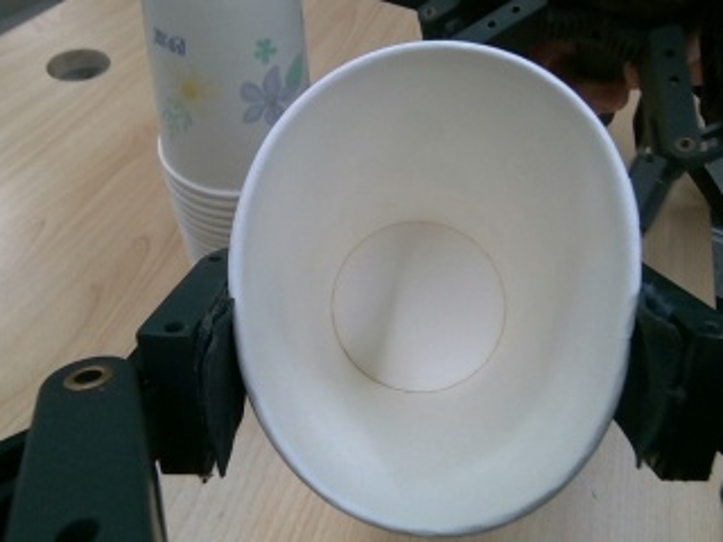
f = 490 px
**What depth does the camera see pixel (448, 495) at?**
0.082m

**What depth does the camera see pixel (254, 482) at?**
0.225m

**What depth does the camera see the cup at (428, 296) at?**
0.136m

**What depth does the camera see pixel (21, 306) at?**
0.269m

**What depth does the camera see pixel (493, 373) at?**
0.117m

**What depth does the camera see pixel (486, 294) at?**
0.131m

